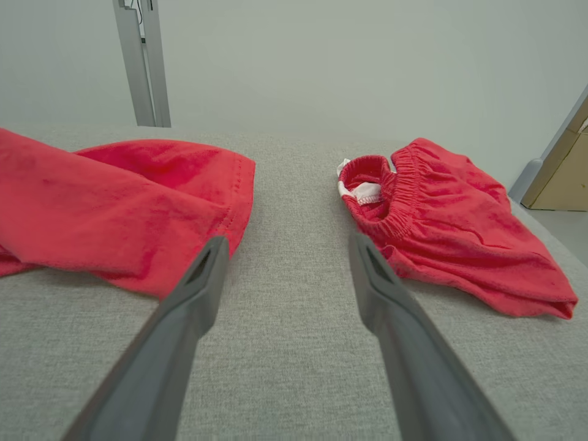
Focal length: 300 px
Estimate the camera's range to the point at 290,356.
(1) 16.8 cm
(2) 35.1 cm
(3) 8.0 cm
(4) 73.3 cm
(1)
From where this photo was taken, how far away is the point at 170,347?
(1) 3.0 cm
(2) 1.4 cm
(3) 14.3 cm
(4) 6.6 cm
(4)
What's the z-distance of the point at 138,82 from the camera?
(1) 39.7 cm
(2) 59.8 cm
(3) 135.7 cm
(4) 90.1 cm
(2)
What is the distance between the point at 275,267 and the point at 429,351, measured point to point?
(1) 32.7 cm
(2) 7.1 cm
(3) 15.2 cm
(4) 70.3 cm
(3)
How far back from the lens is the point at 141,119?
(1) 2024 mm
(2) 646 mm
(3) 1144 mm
(2)
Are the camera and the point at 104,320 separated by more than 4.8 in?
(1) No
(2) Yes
(2)
